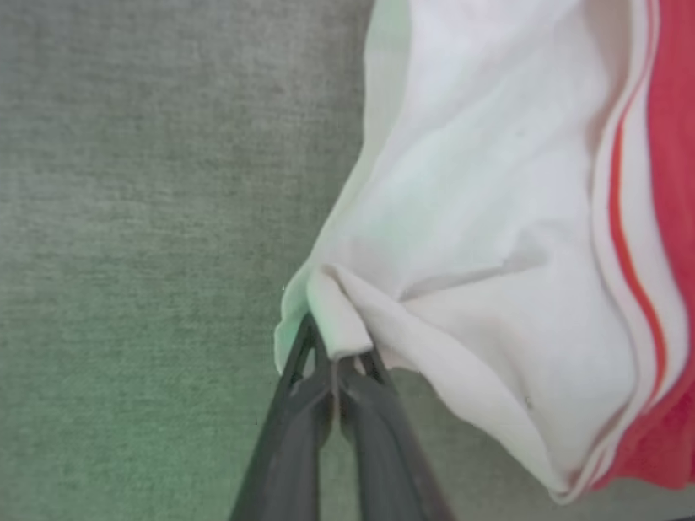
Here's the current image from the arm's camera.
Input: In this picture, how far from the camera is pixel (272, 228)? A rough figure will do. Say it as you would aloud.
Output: ten centimetres
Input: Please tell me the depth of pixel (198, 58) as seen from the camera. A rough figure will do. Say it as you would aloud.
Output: nine centimetres
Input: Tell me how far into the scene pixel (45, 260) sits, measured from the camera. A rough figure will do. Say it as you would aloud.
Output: nine centimetres
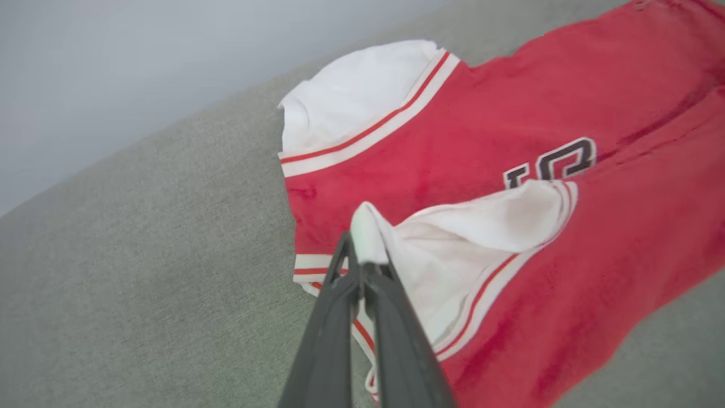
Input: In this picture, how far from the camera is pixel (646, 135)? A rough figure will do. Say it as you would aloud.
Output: twenty-four centimetres
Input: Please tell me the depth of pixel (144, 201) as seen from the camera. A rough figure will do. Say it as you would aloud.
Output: twenty-four centimetres
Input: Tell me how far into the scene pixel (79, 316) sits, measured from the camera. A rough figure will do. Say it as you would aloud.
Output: twenty centimetres
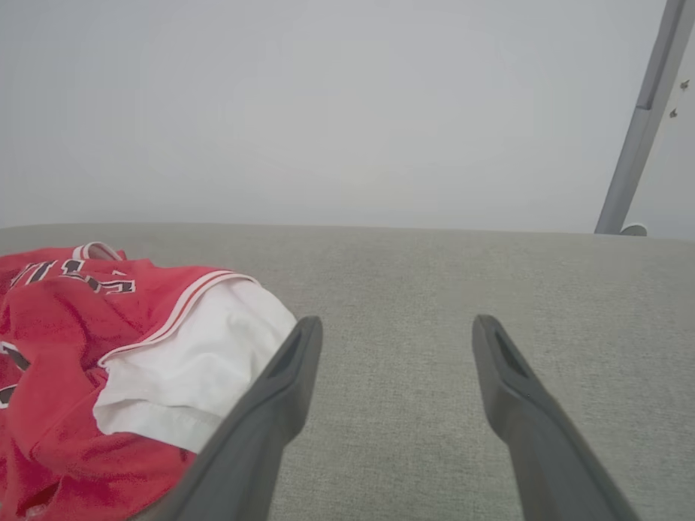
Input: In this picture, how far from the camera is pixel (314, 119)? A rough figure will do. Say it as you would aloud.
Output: fifty-five centimetres
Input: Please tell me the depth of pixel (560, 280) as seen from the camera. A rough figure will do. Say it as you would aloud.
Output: thirty-two centimetres
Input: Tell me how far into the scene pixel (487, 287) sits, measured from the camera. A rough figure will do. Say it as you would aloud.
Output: thirty-three centimetres
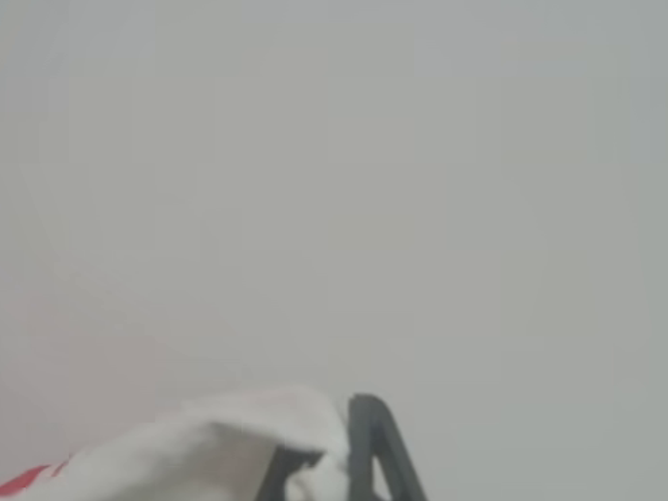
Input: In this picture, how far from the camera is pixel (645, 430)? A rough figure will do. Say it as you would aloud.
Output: forty-two centimetres
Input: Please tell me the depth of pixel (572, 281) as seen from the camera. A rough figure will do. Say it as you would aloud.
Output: forty-one centimetres
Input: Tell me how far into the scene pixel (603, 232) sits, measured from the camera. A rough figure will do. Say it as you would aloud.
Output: forty-one centimetres
